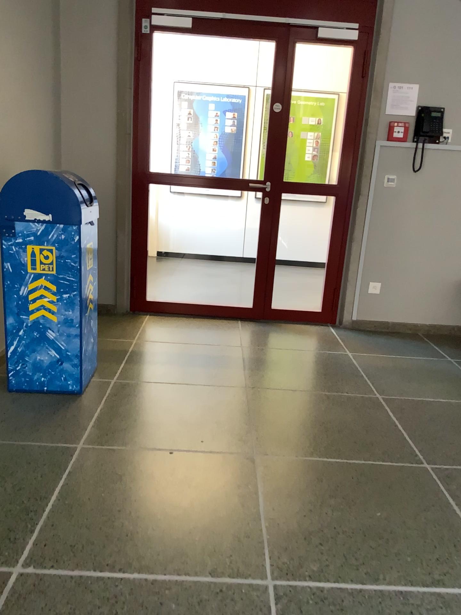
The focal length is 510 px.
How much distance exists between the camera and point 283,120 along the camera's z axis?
3783 millimetres

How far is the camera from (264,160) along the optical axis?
3.90 meters

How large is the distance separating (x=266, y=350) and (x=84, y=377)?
125 centimetres

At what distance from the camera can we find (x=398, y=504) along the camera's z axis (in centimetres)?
186

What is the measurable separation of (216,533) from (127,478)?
0.43 m

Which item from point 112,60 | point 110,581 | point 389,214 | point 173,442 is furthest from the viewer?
point 389,214

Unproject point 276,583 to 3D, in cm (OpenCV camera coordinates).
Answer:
(13, 81, 147)

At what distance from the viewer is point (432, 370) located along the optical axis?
3248 mm

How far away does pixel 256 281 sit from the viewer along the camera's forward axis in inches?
160

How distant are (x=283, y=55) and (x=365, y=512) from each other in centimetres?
311

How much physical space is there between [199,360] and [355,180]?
1.84 meters

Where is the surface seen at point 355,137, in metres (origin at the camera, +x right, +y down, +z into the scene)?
(0.92, -1.20, 3.76)

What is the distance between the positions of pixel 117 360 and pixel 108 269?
1122 millimetres

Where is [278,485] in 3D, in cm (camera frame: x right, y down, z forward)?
(18, 69, 192)

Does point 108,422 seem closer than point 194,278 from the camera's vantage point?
Yes

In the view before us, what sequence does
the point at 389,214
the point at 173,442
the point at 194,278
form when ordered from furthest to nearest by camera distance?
the point at 194,278, the point at 389,214, the point at 173,442

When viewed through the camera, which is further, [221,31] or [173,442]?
[221,31]

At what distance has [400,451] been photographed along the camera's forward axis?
7.31ft

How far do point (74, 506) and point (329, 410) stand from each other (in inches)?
52.6

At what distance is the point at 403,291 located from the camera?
4023 mm

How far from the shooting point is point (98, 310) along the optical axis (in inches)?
153

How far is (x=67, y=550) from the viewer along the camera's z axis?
1.54 metres

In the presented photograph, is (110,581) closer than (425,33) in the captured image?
Yes
